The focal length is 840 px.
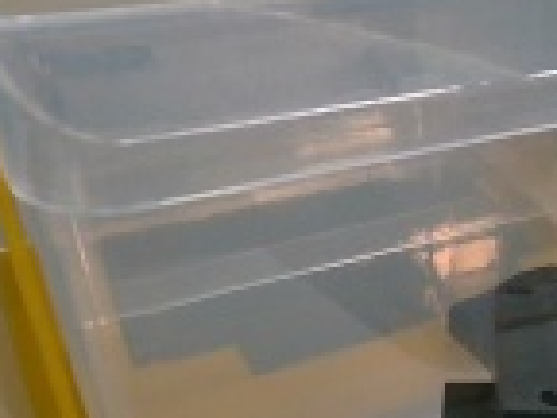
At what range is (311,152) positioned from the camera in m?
0.081

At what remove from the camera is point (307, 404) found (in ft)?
0.409

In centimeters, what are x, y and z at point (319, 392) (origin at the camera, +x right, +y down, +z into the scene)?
(0.6, 2.7, 12.5)

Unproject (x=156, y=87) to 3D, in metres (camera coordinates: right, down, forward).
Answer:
(-0.009, -0.010, 0.075)

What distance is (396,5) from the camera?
7.7 centimetres

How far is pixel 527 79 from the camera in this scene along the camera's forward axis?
84 mm

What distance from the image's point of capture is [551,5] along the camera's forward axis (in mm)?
81

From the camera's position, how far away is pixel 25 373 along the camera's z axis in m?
0.131

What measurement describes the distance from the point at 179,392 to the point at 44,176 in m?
0.040

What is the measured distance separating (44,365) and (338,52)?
0.071m

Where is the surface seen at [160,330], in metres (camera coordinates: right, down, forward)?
(-0.013, 0.014, 0.101)

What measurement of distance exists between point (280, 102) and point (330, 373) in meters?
0.056

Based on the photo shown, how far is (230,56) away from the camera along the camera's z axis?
2.96 inches

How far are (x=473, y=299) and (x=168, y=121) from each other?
2.69 inches

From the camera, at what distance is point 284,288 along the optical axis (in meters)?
0.107

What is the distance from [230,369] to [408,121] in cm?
4.5

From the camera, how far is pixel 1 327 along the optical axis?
127 mm
